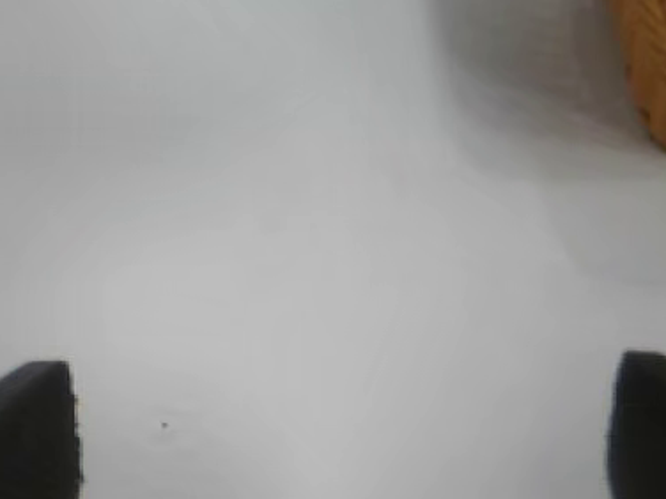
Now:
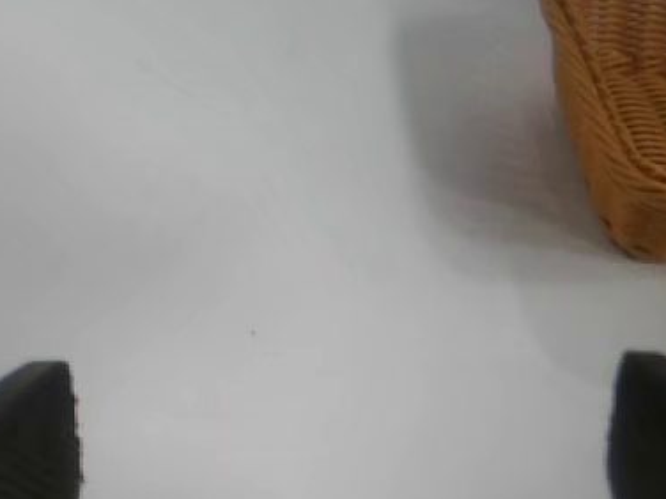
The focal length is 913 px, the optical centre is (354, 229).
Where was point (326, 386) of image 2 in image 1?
[340, 287]
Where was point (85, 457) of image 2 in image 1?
[91, 358]
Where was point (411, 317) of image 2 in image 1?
[431, 214]
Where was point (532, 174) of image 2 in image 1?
[565, 56]
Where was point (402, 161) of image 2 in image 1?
[425, 41]
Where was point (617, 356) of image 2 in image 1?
[647, 259]
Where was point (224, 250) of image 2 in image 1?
[232, 138]
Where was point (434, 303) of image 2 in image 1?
[456, 199]
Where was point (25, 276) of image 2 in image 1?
[22, 165]
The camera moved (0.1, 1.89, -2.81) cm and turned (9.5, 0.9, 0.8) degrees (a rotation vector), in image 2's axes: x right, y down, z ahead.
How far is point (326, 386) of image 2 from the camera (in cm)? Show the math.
In image 1: (340, 287)
Lens distortion: small
With the camera's turn undone = (340, 287) rotated by (-9.5, -0.9, -0.8) degrees = (327, 442)
Disparity in y = 442 − 386 = 56 px
Pixels from centre = 442 − 229 = 213 px
Depth = (focal length × move down − pixels from centre × move ahead) / disparity = (913 × 1.89 − 213 × (-2.81)) / 56 = (1725.57 − (-598.53)) / 56 = 2324.1 / 56 = 41.5 cm
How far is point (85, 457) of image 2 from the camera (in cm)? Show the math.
In image 1: (91, 358)
Lens distortion: small
With the camera's turn undone = (91, 358) rotated by (-9.5, -0.9, -0.8) degrees = (68, 523)
Disparity in y = 523 − 457 = 66 px
Pixels from centre = 523 − 229 = 294 px
Depth = (focal length × move down − pixels from centre × move ahead) / disparity = (913 × 1.89 − 294 × (-2.81)) / 66 = (1725.57 − (-826.14)) / 66 = 2551.71 / 66 = 38.7 cm
